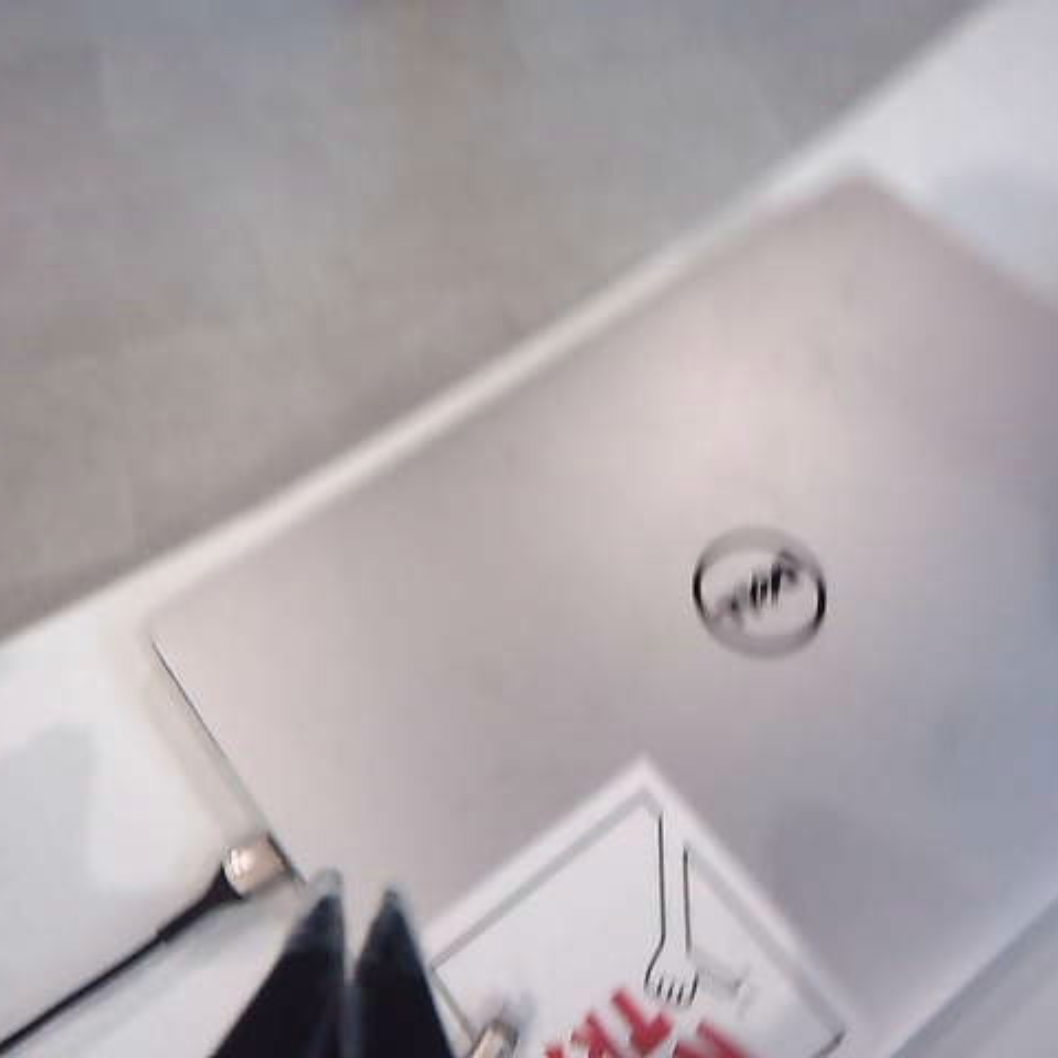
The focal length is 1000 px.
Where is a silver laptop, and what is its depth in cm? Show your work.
Position in the image: (792, 545)
Edges: (552, 364), (951, 993)
Size in pixels = √((951 - 552)² + (993 - 364)²) = 745 px
Real size ≈ 22.6 cm
Depth = focal length · real size / size in pixels = 1000 · 22.6 / 745 = 30.3 cm
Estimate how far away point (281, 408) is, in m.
1.220
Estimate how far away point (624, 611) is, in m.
0.314
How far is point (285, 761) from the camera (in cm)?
29.8
